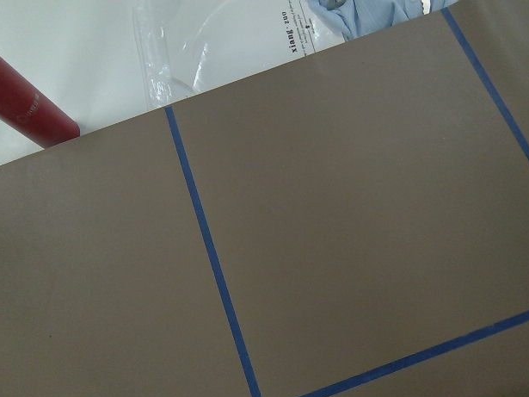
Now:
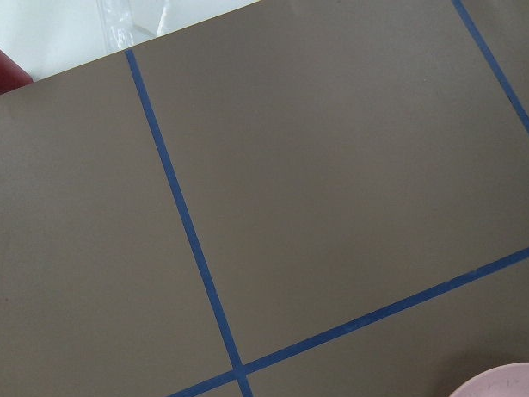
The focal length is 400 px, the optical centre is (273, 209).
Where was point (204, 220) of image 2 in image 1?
[232, 267]
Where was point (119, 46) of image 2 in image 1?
[158, 98]
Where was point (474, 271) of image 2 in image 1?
[491, 326]
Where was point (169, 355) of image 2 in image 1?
[197, 396]
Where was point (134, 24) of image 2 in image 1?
[172, 77]
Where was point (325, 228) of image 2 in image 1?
[347, 279]
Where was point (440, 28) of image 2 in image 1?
[460, 88]
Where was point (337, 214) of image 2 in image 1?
[359, 265]
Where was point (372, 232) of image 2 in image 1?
[391, 284]
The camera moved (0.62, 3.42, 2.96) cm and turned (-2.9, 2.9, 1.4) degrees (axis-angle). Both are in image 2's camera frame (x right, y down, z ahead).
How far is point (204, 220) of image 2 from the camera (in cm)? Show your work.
Same point in image 1: (232, 267)
Lens distortion: small
Without the rotation = (232, 267) rotated by (2.9, -2.9, -1.4) degrees = (213, 248)
Disparity in y = 248 - 220 = 28 px
Pixels from centre = 248 - 209 = 39 px
Depth = (focal length * move down - pixels from centre * move ahead) / disparity = (400 * 3.42 - 39 * 2.96) / 28 = (1368 - 115.44) / 28 = 1252.56 / 28 = 44.7 cm
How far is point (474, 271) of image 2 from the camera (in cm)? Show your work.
Same point in image 1: (491, 326)
Lens distortion: small
Without the rotation = (491, 326) rotated by (2.9, -2.9, -1.4) degrees = (465, 297)
Disparity in y = 297 - 271 = 26 px
Pixels from centre = 297 - 209 = 88 px
Depth = (focal length * move down - pixels from centre * move ahead) / disparity = (400 * 3.42 - 88 * 2.96) / 26 = (1368 - 260.48) / 26 = 1107.52 / 26 = 42.6 cm
